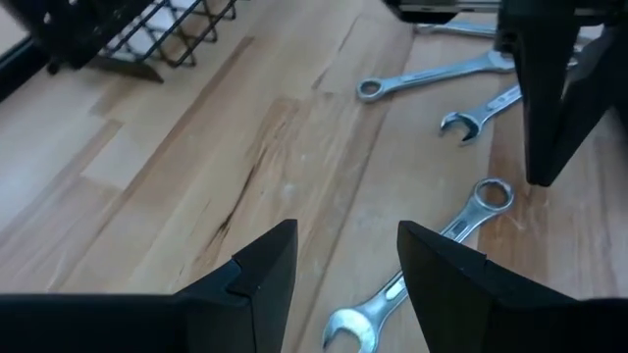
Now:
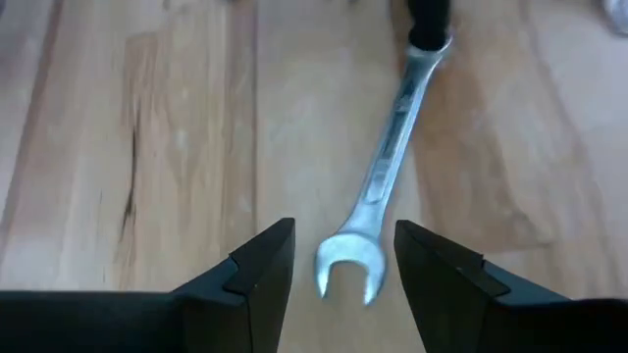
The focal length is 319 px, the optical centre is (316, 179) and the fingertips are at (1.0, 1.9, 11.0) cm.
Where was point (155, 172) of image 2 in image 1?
[256, 206]
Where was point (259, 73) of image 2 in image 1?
[368, 168]
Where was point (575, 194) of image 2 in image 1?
out of view
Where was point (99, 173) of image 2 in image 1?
[213, 187]
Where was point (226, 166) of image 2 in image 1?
[314, 228]
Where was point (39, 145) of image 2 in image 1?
[179, 145]
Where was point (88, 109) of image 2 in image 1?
[225, 136]
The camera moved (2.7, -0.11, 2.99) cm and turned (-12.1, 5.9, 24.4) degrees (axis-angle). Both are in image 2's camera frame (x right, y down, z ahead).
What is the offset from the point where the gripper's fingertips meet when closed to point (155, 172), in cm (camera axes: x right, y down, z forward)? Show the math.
Same point in image 1: (256, 206)
Lens distortion: small
With the camera's turn undone = (256, 206) rotated by (12.1, -5.9, -24.4) degrees = (225, 170)
Parallax in x = 225 - 155 = 70 px
Pixels from centre = 225 - 316 = -91 px
Depth = (focal length * move right - pixels from centre * move ahead) / parallax = (319 * 2.7 - (-91) * 2.99) / 70 = (861.3 - (-272.09)) / 70 = 1133.39 / 70 = 16.2 cm
Right of the camera = (x - centre x) * depth / focal length = (155 - 316) * 16.2 / 319 = -8.2 cm
Down from the camera = (y - centre y) * depth / focal length = (172 - 179) * 16.2 / 319 = -0.4 cm
Offset = (right, down, depth) - fingertips = (-8.2, -0.4, 16.2) - (1.0, 1.9, 11.0) = (-9.2, -2.3, 5.2) cm
Between the fingers? no
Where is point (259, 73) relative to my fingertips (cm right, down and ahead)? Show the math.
Same point in image 1: (368, 168)
Lens distortion: small
With the camera's turn undone = (368, 168) rotated by (12.1, -5.9, -24.4) degrees = (313, 87)
Parallax in x = 313 - 259 = 54 px
Pixels from centre = 313 - 316 = -3 px
Depth = (focal length * move right - pixels from centre * move ahead) / parallax = (319 * 2.7 - (-3) * 2.99) / 54 = (861.3 - (-8.97)) / 54 = 870.27 / 54 = 16.1 cm
Right of the camera = (x - centre x) * depth / focal length = (259 - 316) * 16.1 / 319 = -2.9 cm
Down from the camera = (y - centre y) * depth / focal length = (73 - 179) * 16.1 / 319 = -5.3 cm
Offset = (right, down, depth) - fingertips = (-2.9, -5.3, 16.1) - (1.0, 1.9, 11.0) = (-3.9, -7.2, 5.1) cm
Between the fingers? no
